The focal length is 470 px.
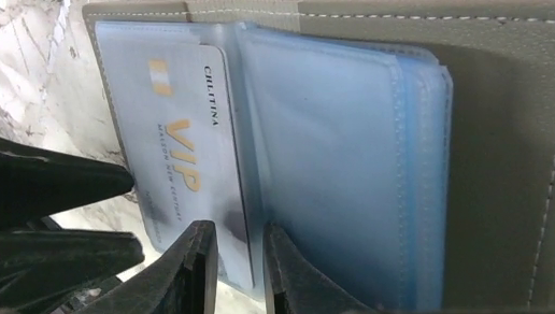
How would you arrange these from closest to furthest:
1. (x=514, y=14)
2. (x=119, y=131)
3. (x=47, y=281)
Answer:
(x=514, y=14) < (x=47, y=281) < (x=119, y=131)

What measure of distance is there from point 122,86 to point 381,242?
104 millimetres

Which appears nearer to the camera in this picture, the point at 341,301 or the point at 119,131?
the point at 341,301

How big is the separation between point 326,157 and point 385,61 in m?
0.03

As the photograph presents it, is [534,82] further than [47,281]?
No

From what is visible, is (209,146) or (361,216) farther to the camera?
(209,146)

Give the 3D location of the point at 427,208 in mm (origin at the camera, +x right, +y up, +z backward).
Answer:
(29, -10, -91)

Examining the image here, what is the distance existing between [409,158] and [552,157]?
0.95 inches

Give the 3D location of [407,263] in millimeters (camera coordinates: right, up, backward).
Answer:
(27, -23, -99)

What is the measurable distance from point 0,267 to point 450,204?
0.420 feet

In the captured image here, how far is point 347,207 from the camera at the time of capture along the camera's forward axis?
4.19 inches

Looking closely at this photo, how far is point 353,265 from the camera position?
112 millimetres

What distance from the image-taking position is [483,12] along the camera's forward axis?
0.276 feet

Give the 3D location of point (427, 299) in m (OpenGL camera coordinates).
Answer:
(0.032, -0.031, -0.102)

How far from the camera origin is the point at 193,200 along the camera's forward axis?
6.31 inches

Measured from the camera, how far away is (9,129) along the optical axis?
325 millimetres

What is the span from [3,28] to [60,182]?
5.71 inches

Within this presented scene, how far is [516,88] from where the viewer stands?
8.3cm

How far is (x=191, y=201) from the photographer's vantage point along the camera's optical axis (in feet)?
0.53

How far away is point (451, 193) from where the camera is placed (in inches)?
3.91

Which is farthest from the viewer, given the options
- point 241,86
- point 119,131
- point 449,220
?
point 119,131

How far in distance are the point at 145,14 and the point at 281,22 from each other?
6.1cm

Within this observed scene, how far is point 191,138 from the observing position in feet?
0.48
